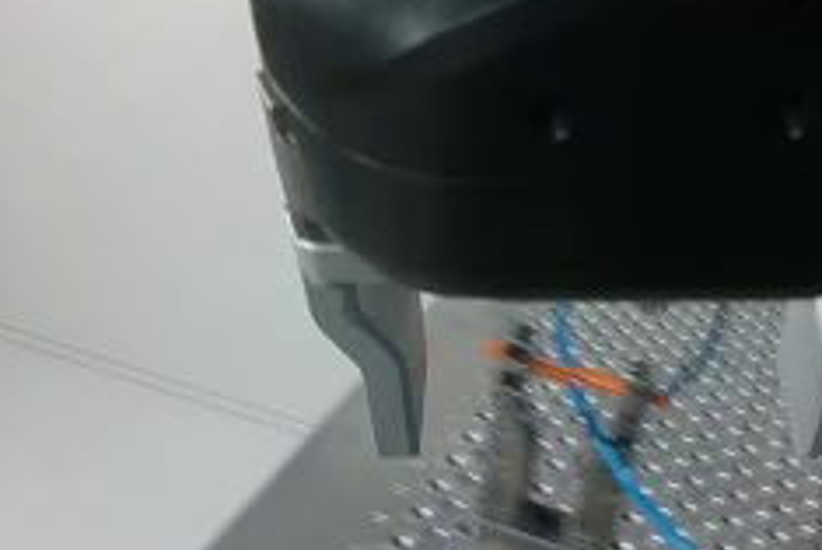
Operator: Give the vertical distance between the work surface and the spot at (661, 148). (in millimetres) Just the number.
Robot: 252
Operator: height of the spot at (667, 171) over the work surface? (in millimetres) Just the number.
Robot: 250
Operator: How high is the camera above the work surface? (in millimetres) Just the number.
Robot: 278
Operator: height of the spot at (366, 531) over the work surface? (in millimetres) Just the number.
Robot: 0
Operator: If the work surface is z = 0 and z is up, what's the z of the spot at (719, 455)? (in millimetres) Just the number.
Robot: 0
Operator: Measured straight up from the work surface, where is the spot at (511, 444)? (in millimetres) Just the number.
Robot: 144
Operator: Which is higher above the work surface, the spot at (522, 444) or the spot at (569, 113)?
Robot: spot at (569, 113)
